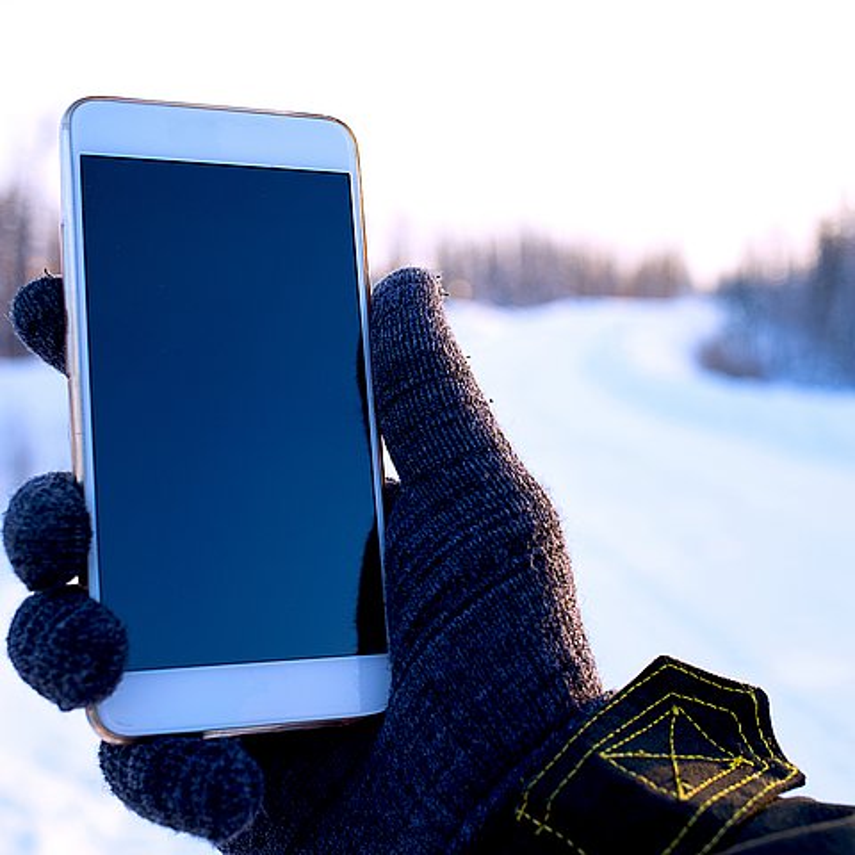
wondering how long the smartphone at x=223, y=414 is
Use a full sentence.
At its longest, the smartphone at x=223, y=414 measures roughly 0.150 meters.
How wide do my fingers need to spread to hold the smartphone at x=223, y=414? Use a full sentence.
In reality, the smartphone at x=223, y=414 is 0.071 meters wide.
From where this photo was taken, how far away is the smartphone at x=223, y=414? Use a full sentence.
In this image, the depth of the smartphone at x=223, y=414 is roughly 0.358 meters.
